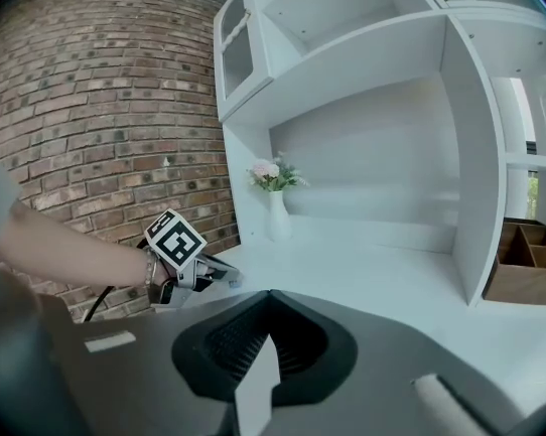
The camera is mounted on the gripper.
The estimated depth of point (226, 227) from the camera is 721 millimetres.
Point (289, 101) has a depth from the camera of 430 millimetres.
From the lens, point (279, 259) is about 466 millimetres away.
The photo places point (173, 171) at a depth of 531 millimetres.
Point (195, 88) appears at a camera distance of 528 millimetres.
Between point (313, 153) and point (381, 313), the lens is nearest to point (381, 313).
Between point (289, 101) and point (173, 171), the distance is 508 millimetres.
